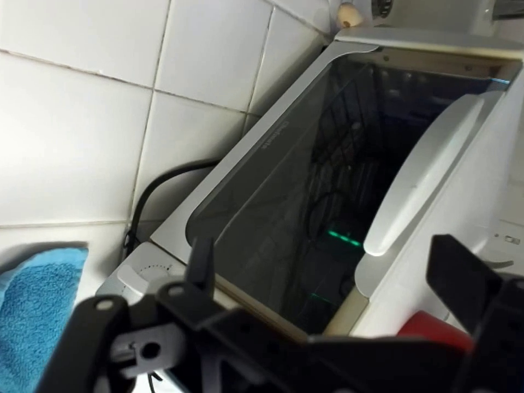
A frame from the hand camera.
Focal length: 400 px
(1) How wide should I open the fingers to get around the white handle located at (428, 162)?
[A] 25 mm [B] 53 mm
Solution: A
